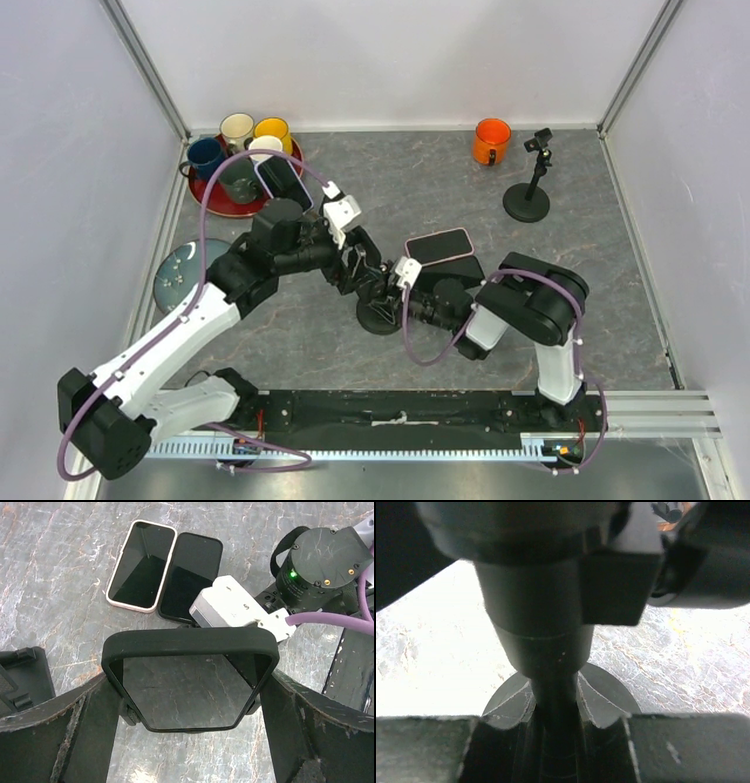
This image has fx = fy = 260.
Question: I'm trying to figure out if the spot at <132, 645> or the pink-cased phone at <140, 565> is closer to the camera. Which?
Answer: the spot at <132, 645>

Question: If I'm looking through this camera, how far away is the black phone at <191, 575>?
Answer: 15.8 inches

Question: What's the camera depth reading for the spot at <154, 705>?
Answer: 5.9 inches

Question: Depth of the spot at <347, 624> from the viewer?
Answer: 6.1 inches

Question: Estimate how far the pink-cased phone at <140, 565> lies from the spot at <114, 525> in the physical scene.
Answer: 3.6 inches

